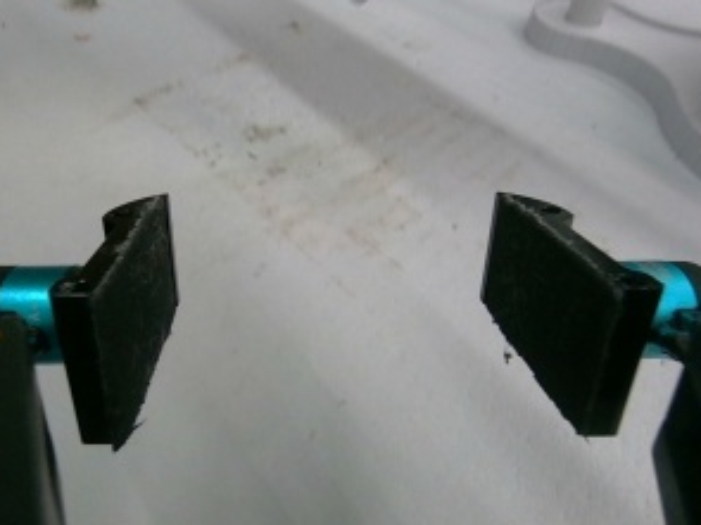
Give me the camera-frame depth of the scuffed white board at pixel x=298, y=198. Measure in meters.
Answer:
0.224
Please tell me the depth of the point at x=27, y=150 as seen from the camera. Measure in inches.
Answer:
9.3
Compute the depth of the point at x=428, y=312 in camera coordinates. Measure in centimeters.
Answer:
18.9
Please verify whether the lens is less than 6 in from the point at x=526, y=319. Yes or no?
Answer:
Yes
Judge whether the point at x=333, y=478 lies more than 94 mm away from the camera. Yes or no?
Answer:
Yes
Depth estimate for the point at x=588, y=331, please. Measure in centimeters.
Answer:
8.4
